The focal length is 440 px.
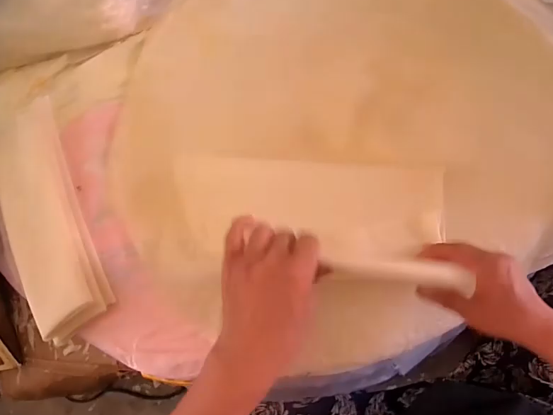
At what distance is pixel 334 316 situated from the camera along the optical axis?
40.1 cm

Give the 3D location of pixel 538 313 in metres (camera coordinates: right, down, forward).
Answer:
(0.221, 0.093, 0.318)

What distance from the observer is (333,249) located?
434 mm

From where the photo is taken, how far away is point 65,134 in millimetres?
531

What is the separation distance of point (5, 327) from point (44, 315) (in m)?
0.136

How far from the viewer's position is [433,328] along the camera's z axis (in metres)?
0.431

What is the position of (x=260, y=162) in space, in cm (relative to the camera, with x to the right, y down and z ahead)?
(-1.7, -4.9, 47.1)

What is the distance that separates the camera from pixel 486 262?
1.111 ft

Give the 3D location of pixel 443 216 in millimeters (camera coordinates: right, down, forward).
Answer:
(175, 10, 436)

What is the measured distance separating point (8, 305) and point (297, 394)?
40.4 centimetres

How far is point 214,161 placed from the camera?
18.87 inches

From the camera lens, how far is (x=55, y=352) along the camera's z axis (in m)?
0.501

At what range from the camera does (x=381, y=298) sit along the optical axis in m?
0.397

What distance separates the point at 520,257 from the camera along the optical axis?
434mm

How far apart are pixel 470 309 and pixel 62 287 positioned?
15.33 inches
